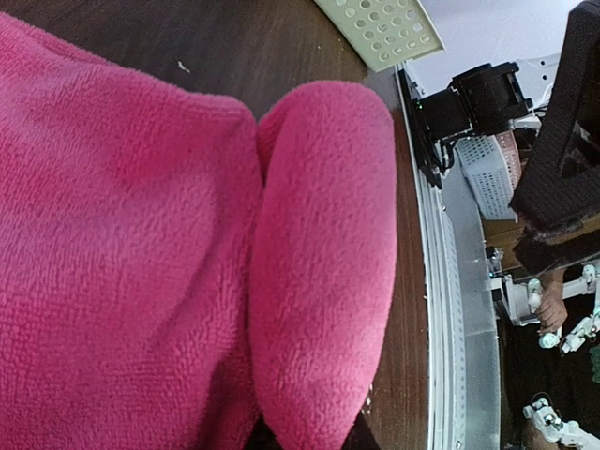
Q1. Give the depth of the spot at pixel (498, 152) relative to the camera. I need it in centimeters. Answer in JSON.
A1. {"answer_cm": 60.8}

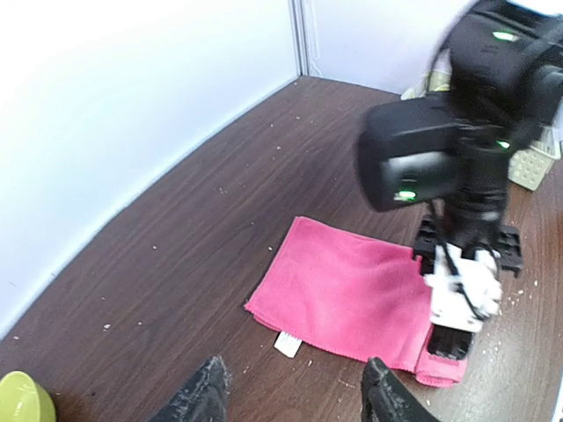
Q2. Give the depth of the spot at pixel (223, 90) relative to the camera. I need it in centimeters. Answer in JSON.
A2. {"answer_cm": 61.4}

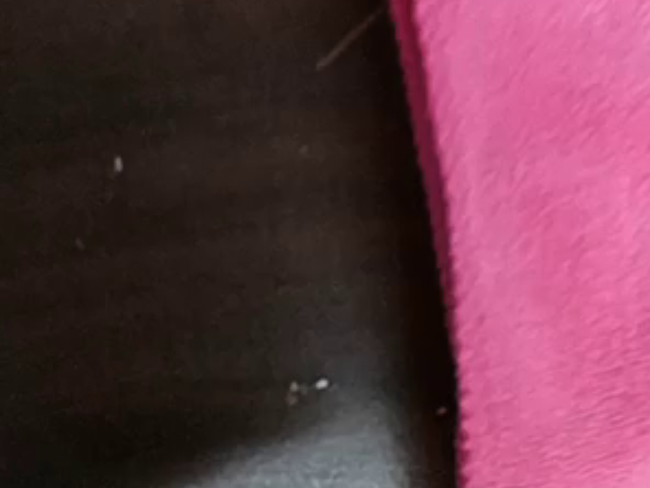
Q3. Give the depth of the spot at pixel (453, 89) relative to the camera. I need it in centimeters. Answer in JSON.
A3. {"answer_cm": 12.2}

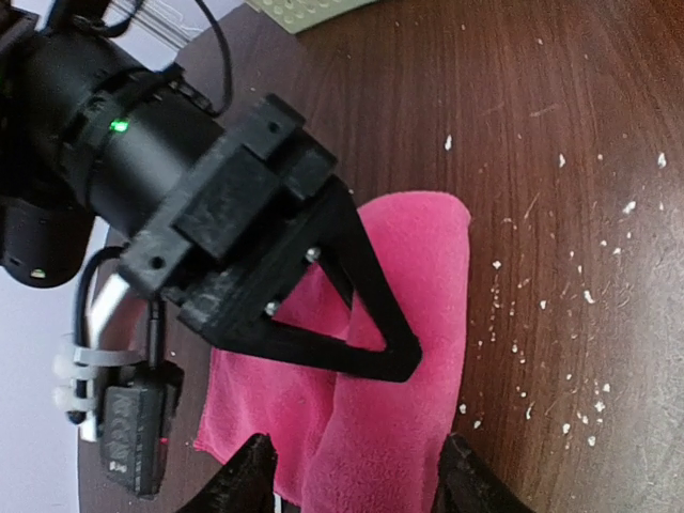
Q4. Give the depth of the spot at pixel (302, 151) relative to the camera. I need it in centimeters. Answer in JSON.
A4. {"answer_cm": 9.9}

